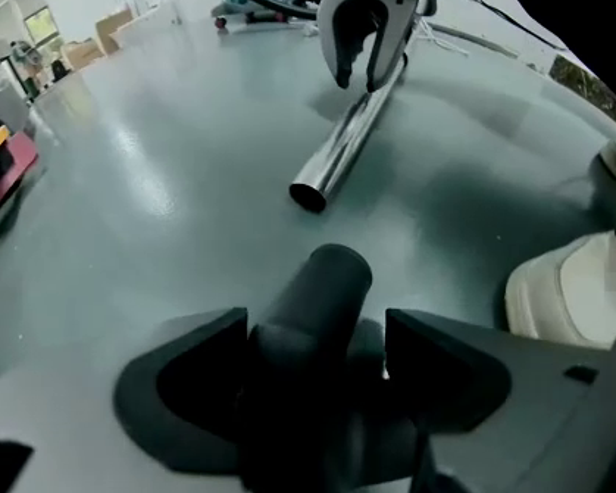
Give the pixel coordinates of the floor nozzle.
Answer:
[325, 292]

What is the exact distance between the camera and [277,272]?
150mm

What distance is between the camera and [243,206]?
0.178m

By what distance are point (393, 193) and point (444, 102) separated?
22.0 centimetres

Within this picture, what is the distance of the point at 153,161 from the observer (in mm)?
217

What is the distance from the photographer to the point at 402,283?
0.141 metres

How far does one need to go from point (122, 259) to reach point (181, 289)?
7.0 cm

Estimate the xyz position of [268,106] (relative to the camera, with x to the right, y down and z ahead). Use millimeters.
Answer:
(-55, -184, 254)

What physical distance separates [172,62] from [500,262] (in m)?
0.815

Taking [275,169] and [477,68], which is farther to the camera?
[477,68]

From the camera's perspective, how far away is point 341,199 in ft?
0.576

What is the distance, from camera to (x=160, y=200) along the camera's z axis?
0.612ft

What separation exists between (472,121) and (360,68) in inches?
8.70

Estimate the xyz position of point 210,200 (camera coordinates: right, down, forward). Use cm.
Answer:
(-8.6, -3.8, 18.3)

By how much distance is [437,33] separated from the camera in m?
0.495

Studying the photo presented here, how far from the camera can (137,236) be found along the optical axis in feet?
0.557

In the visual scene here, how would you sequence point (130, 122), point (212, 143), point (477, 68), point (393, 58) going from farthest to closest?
point (477, 68)
point (130, 122)
point (212, 143)
point (393, 58)

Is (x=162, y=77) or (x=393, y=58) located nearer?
(x=393, y=58)
